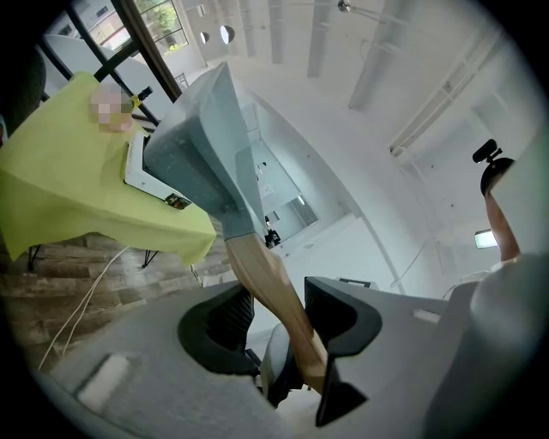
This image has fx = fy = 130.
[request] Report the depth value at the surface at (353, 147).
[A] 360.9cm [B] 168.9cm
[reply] B
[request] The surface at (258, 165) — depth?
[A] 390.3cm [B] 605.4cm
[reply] A
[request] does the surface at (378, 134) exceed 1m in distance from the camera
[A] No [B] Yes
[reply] B
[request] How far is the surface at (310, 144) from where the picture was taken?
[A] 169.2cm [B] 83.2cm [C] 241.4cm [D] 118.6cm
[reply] A
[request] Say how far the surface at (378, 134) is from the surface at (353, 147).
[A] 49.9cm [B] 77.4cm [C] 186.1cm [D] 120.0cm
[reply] B
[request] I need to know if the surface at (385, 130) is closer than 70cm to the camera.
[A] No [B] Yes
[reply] A
